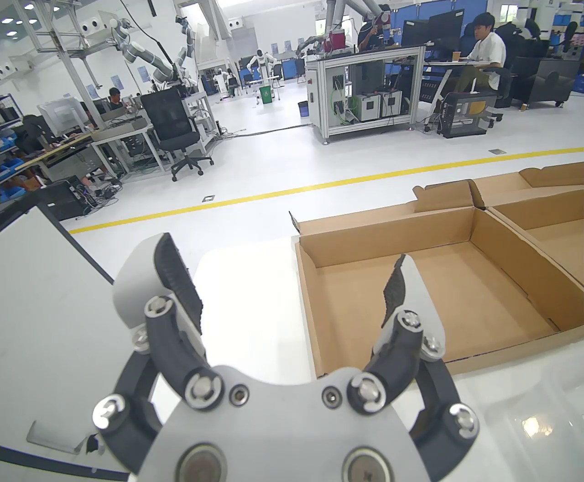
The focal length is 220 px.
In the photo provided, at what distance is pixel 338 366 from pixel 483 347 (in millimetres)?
182

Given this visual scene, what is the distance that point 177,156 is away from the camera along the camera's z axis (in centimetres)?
331.6

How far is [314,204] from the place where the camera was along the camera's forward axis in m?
1.902

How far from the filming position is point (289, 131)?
364.8 centimetres

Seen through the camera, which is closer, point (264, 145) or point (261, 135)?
point (264, 145)

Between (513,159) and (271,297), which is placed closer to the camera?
(271,297)

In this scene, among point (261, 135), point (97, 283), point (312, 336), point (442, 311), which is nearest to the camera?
point (312, 336)

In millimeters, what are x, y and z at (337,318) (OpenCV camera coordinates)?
(78, 108, 320)

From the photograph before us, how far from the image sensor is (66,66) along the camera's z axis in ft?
8.676

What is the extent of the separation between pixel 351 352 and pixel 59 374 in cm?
53.6

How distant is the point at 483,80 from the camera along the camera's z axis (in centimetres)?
230.0

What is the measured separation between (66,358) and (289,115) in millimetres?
5004

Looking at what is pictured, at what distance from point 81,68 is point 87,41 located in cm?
41.5

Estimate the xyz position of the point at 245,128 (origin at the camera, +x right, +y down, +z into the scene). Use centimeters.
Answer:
(-77.5, -231.6, 429.5)

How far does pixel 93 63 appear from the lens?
333.8cm

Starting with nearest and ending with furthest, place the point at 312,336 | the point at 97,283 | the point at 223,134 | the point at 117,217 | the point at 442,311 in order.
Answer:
the point at 312,336
the point at 442,311
the point at 97,283
the point at 117,217
the point at 223,134

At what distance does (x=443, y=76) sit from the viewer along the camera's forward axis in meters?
2.394

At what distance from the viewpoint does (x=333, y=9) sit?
2.420 meters

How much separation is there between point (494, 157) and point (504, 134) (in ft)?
2.331

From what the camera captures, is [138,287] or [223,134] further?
[223,134]

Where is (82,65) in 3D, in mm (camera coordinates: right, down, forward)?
(-3248, -2879, 3126)

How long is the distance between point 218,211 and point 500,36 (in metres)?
3.774

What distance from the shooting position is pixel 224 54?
5365mm
